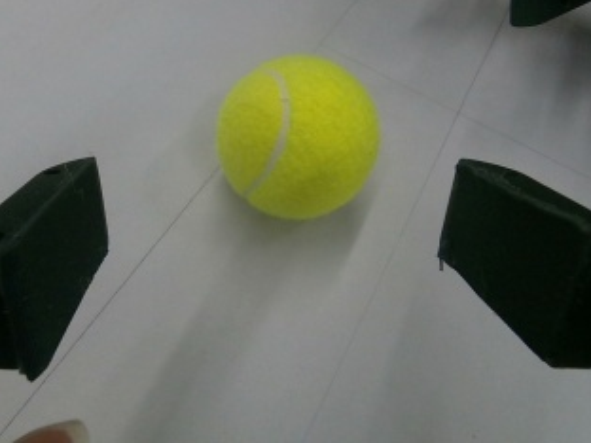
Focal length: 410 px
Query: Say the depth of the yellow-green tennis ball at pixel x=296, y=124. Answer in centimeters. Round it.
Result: 14 cm from the camera.
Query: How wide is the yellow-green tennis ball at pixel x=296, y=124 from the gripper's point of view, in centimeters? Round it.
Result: Maybe 6 cm.
